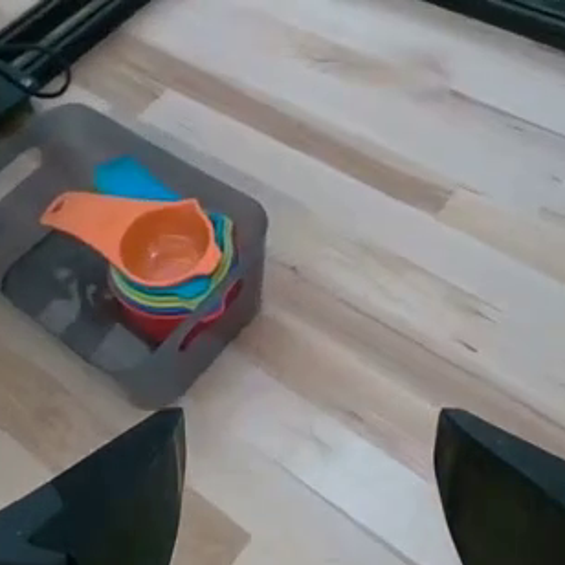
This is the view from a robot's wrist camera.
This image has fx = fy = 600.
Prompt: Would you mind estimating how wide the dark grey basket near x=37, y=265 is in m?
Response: 0.220

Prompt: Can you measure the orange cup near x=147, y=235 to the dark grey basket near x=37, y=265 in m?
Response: 0.122

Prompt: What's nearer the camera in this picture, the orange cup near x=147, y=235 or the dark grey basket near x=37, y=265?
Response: orange cup

